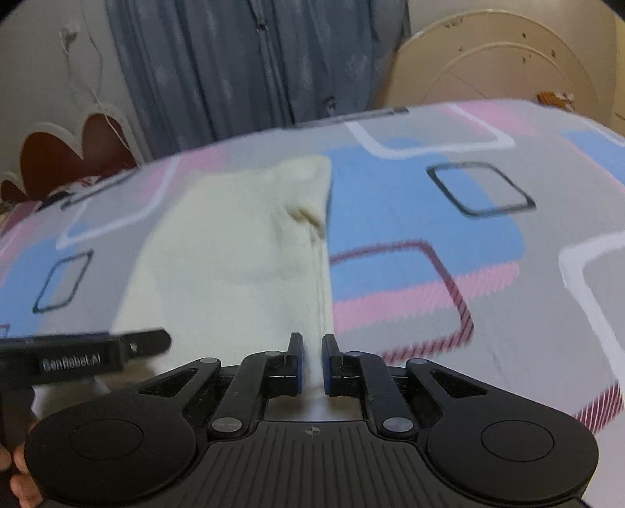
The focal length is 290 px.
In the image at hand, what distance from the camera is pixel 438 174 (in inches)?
12.62

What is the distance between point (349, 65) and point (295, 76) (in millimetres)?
239

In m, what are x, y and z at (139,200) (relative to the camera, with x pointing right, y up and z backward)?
(-0.288, 0.117, -0.412)

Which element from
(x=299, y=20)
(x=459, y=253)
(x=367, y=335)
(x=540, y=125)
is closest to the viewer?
(x=367, y=335)

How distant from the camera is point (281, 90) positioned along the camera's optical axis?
1.12 metres

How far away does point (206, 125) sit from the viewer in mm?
1175

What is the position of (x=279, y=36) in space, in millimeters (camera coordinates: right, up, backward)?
(-139, 996, -934)

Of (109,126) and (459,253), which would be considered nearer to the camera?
(459,253)

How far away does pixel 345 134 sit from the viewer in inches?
17.42

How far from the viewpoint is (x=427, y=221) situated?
0.875 ft

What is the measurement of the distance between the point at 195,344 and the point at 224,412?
109mm

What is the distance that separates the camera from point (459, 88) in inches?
44.45

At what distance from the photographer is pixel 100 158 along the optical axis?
1.19 metres

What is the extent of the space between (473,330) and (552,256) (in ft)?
0.42

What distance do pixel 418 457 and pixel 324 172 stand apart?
0.968 feet

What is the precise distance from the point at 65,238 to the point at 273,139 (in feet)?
1.43

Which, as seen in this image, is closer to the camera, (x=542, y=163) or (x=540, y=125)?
(x=542, y=163)

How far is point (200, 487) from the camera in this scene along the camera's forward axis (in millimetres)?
37

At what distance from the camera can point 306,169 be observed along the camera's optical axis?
310 mm

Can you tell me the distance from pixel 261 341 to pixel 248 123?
1.33 metres

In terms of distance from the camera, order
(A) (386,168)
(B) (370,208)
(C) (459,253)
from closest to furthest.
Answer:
1. (C) (459,253)
2. (B) (370,208)
3. (A) (386,168)

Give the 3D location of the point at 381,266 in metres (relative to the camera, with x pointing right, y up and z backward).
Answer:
(0.057, 0.004, -0.237)

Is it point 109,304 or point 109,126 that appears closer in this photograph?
point 109,304
